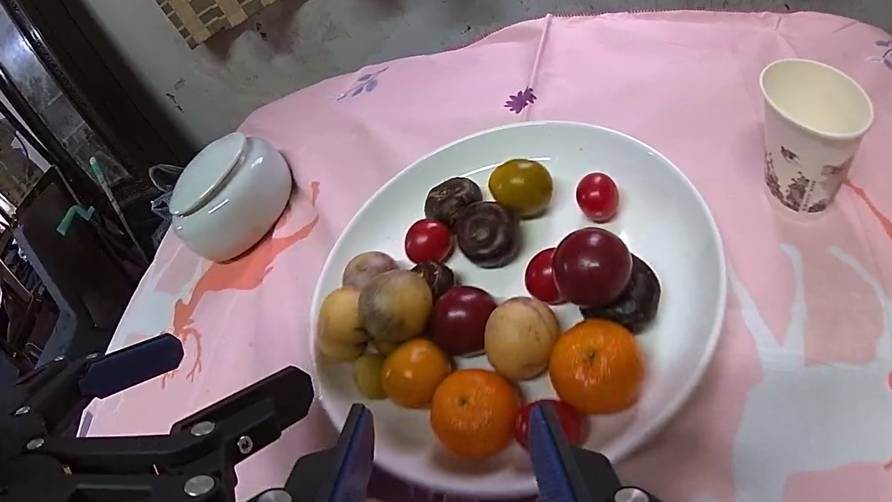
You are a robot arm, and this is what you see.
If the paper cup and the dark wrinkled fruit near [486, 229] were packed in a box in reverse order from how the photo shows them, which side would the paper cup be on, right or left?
Left.
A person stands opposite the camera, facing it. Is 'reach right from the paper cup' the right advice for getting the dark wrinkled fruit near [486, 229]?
Yes.
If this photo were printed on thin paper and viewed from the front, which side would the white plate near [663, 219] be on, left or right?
Right.
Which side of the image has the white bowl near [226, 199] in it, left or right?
Left.
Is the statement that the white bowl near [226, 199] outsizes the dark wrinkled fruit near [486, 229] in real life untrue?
No.
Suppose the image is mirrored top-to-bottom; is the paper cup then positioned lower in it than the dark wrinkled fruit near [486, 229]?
Yes.
